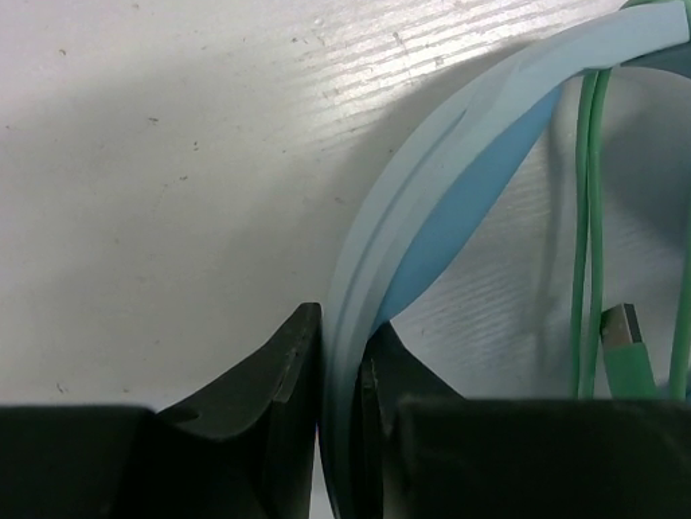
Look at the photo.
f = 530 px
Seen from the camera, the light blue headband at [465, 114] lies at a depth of 11 cm.
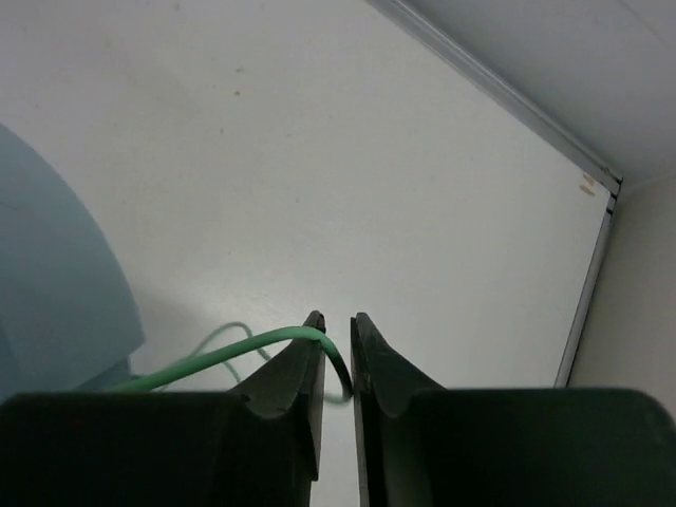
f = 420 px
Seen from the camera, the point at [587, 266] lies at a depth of 60 cm.
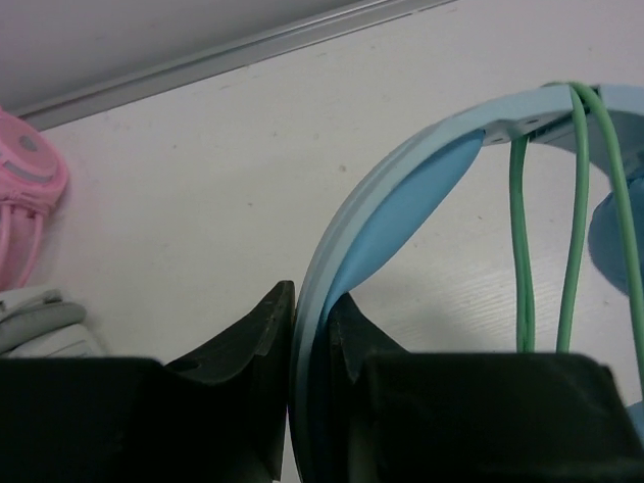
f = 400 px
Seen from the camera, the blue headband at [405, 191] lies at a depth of 11 cm.
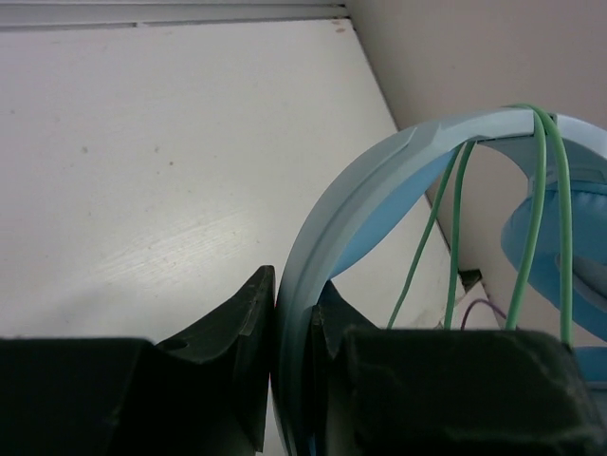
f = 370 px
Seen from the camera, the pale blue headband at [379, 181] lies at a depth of 11 cm.
